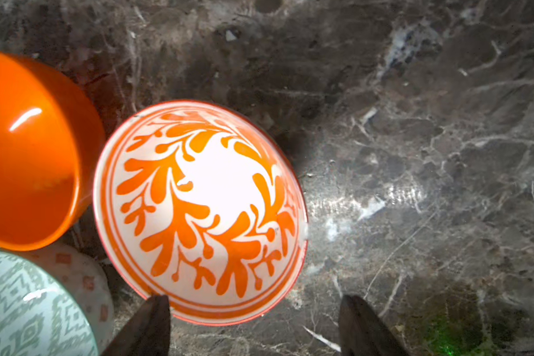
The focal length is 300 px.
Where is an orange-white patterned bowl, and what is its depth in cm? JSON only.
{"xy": [202, 215], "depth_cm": 20.2}
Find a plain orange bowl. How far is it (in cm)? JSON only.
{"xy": [10, 124], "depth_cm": 20.9}
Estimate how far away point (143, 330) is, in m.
0.076
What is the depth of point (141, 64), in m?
0.204
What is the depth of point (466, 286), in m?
0.188
